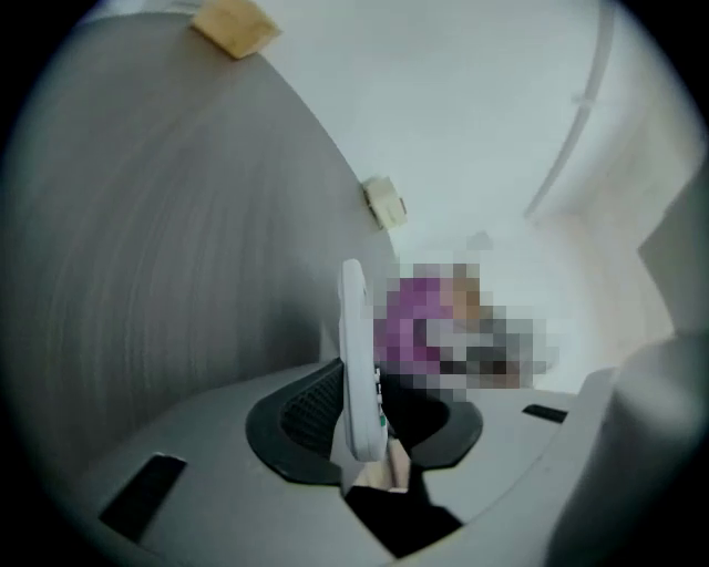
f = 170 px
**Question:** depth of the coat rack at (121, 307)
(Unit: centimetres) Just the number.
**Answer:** Not in frame

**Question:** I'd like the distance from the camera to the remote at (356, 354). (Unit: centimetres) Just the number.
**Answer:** 9.7

